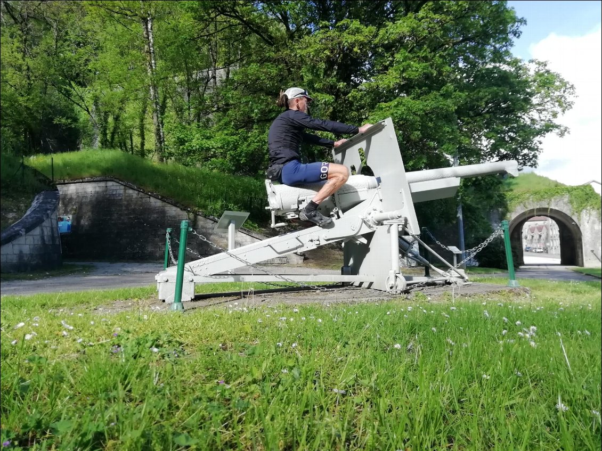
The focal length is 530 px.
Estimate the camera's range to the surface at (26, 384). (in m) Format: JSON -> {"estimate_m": 1.9}
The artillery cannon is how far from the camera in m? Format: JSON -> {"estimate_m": 4.8}
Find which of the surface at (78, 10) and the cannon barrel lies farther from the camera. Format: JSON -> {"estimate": "cannon barrel"}
